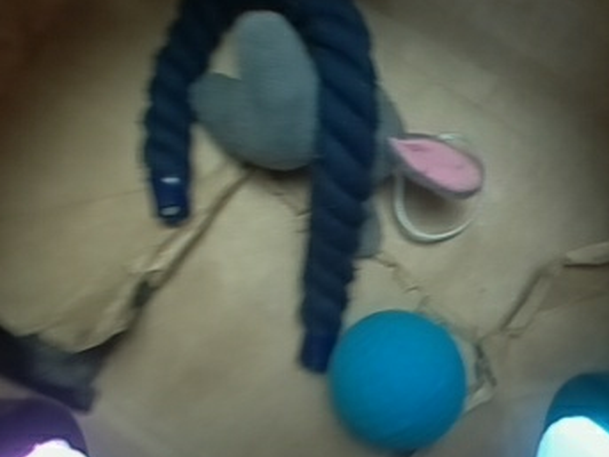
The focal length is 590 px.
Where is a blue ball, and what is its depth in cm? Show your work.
Location: (400, 377)
Edges: (335, 349), (462, 413)
Apparent size = √((462 - 335)² + (413 - 349)²) = 142 px
True size ≈ 4.1 cm
Depth = focal length × true size / apparent size = 590 × 4.1 / 142 = 17.0 cm
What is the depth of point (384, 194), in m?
0.201
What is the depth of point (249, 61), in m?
0.155
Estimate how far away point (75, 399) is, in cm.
20.2
